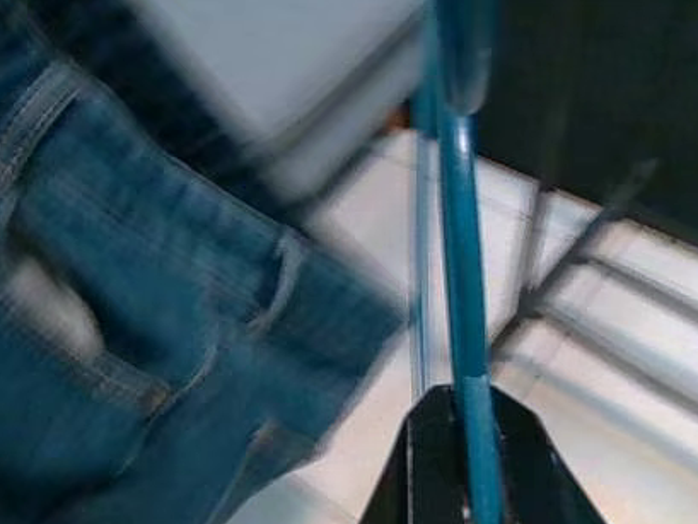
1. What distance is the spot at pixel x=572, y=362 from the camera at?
86.3 cm
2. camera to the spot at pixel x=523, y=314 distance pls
76.0 cm
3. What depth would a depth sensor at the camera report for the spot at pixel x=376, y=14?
88.4 cm
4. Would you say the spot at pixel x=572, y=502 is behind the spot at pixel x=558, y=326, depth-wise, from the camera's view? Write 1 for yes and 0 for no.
0
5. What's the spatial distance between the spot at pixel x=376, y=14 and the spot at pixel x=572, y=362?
50.5 cm
